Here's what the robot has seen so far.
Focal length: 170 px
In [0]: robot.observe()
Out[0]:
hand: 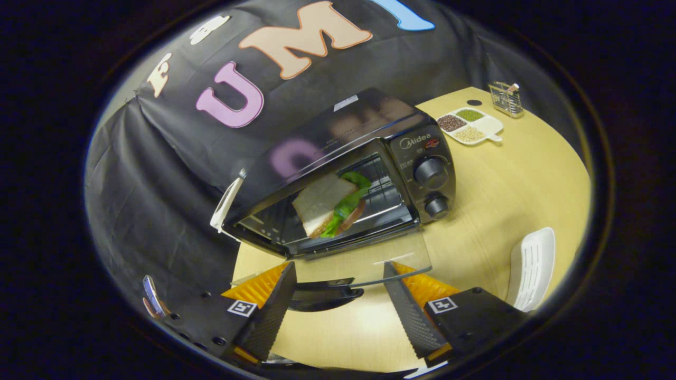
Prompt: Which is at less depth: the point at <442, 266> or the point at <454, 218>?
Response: That would be the point at <442, 266>.

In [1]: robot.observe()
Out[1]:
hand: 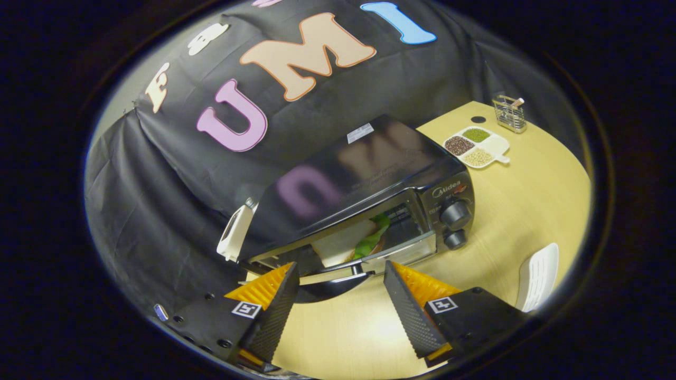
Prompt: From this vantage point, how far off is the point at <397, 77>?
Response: It's roughly 41.1 cm from the lens.

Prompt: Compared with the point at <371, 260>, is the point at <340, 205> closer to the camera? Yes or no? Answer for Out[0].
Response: Yes

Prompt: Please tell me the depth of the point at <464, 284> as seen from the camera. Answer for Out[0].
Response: 16.2 cm from the camera.

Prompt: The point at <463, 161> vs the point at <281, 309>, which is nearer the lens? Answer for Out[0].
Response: Pretty sure it's the point at <281, 309>.

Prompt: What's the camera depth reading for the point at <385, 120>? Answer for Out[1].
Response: It's about 25.6 cm away.

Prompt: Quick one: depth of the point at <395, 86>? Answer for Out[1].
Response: Roughly 43.8 cm.

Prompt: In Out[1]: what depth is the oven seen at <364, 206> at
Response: Approximately 14.7 cm.

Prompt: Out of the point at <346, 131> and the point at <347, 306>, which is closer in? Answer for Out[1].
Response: The point at <347, 306>, I think.

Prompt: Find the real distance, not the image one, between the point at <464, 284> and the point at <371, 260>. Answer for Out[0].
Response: That's roughly 16.3 cm.

